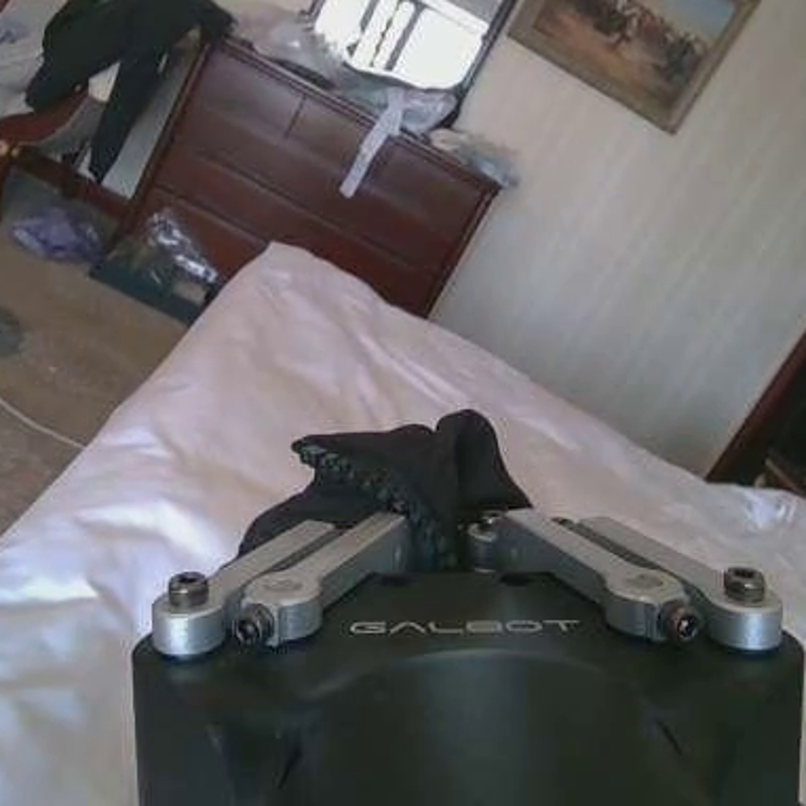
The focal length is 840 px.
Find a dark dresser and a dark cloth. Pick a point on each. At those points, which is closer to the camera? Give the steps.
Dark dresser: pixel (256, 150), depth ≈ 296.5 cm
Dark cloth: pixel (125, 24), depth ≈ 252.3 cm
Comparison: 252.3 < 296.5
Closer to the camera: dark cloth
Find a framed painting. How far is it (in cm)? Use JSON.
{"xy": [623, 9], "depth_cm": 331.3}
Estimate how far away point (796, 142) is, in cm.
346.9
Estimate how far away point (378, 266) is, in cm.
306.8
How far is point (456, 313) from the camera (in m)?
3.623
